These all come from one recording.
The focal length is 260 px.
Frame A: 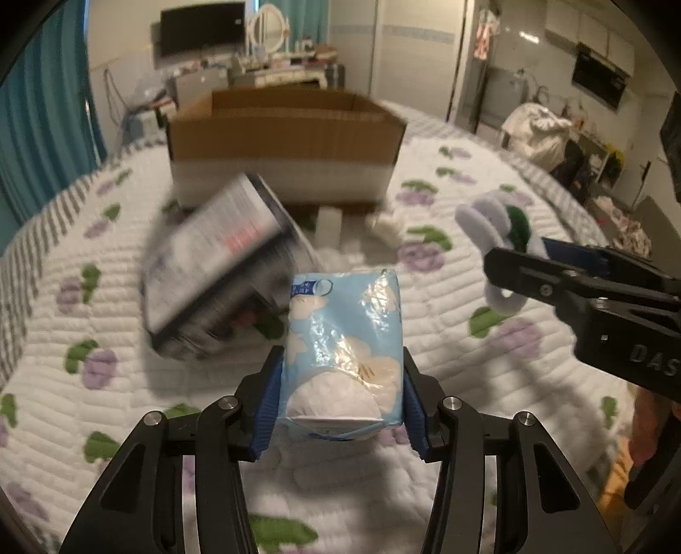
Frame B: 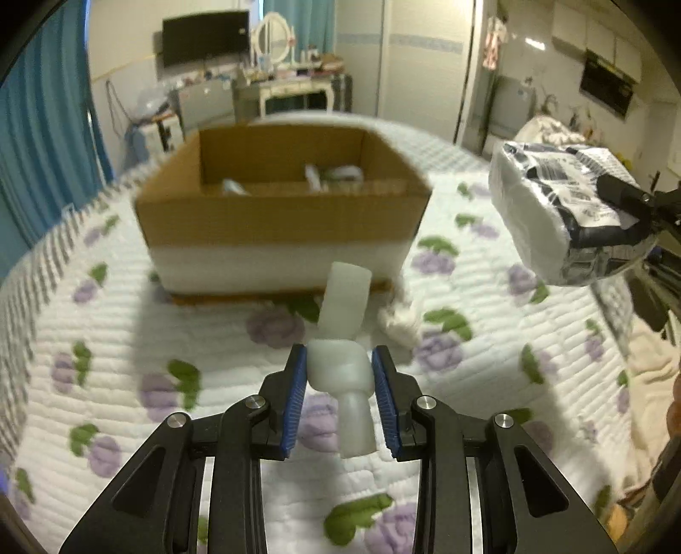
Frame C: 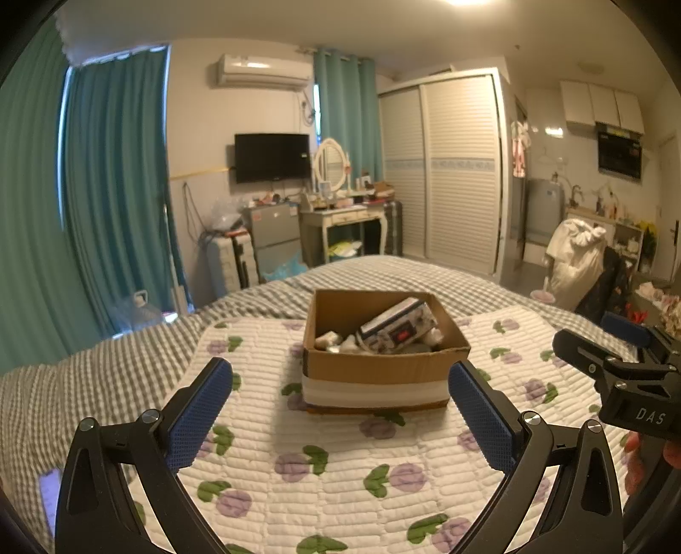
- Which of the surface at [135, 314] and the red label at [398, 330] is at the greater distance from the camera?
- the surface at [135, 314]
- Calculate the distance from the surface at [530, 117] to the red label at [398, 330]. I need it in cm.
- 386.0 cm
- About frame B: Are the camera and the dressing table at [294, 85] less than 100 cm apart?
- no
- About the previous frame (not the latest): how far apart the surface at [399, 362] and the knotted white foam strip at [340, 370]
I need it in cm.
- 10.2 cm
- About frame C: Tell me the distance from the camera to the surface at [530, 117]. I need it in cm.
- 222.6 cm
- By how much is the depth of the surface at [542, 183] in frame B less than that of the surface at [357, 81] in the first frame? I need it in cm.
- 195.1 cm
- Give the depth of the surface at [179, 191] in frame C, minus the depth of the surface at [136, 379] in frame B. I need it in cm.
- 153.8 cm
